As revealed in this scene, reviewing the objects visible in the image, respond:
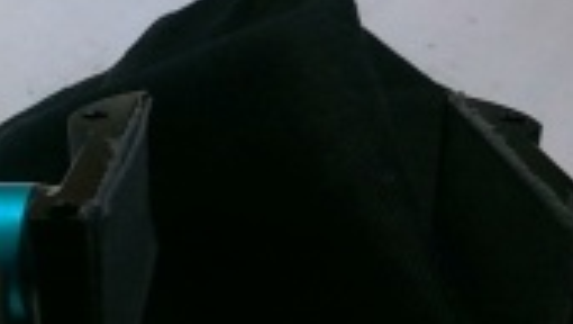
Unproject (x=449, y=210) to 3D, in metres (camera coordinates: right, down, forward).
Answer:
(0.026, 0.008, 0.123)

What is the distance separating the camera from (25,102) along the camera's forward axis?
0.276 m

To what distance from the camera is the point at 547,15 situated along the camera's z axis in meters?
0.374

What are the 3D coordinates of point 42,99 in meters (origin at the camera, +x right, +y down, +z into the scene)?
(-0.096, -0.024, 0.278)

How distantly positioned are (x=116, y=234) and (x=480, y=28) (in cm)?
30.4

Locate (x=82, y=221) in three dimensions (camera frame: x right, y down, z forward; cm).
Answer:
(-2.1, 0.6, 7.4)

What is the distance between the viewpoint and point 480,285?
0.342 ft

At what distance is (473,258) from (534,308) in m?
0.020

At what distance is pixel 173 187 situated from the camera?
0.142 m

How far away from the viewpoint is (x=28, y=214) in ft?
0.247

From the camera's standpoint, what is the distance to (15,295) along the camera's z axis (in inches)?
2.90

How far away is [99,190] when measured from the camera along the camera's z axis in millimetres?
79

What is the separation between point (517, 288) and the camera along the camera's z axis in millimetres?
92

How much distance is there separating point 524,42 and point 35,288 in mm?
321

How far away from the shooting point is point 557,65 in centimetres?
35.1
